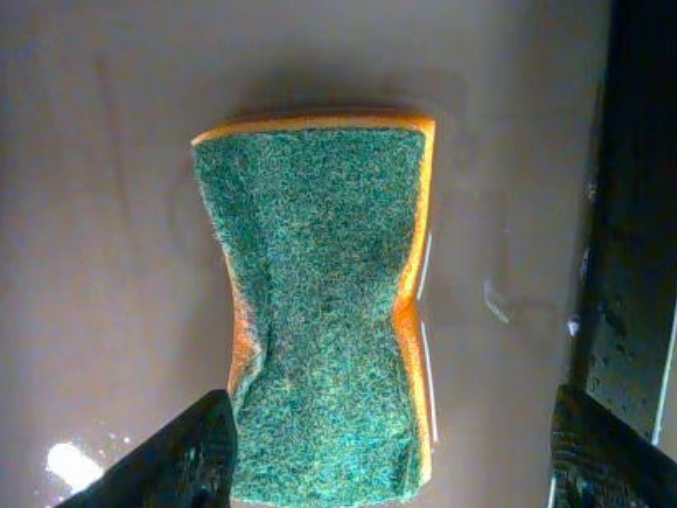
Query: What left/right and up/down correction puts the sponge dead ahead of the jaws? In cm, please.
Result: 1.8 centimeters to the left and 2.8 centimeters up.
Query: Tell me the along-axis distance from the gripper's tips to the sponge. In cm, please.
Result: About 4.2 centimeters.
